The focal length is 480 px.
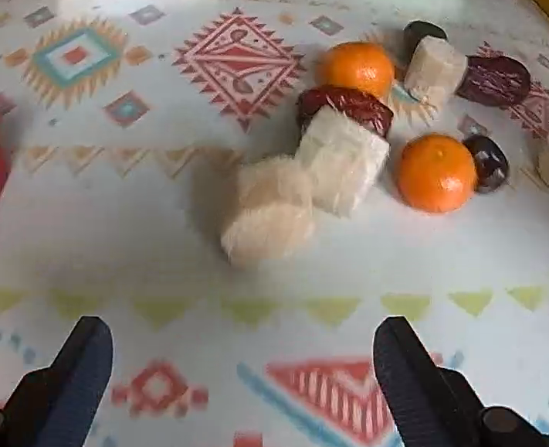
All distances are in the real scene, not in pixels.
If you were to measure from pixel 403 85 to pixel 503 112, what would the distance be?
69mm

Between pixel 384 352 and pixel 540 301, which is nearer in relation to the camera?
pixel 384 352

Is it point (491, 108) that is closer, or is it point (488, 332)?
point (488, 332)

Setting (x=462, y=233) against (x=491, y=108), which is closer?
(x=462, y=233)

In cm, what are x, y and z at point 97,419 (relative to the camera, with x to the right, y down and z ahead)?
(-5.5, 6.3, 13.5)

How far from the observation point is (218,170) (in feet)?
0.664

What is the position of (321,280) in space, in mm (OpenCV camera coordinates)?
(18, 21, 179)

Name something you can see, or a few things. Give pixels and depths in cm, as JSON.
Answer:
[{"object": "patterned tabletop", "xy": [167, 49], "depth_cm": 24.8}]

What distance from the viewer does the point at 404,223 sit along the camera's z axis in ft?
0.658

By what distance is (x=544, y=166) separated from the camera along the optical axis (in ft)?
0.750

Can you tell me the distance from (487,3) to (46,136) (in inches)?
14.69

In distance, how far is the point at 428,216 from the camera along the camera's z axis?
0.674ft

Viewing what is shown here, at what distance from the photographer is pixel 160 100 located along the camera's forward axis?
0.222 meters

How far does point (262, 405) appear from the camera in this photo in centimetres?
14.8

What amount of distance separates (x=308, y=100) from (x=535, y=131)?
0.155 metres

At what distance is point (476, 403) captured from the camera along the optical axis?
8.1 centimetres

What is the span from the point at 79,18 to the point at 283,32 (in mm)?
128

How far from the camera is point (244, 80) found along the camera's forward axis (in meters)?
0.240
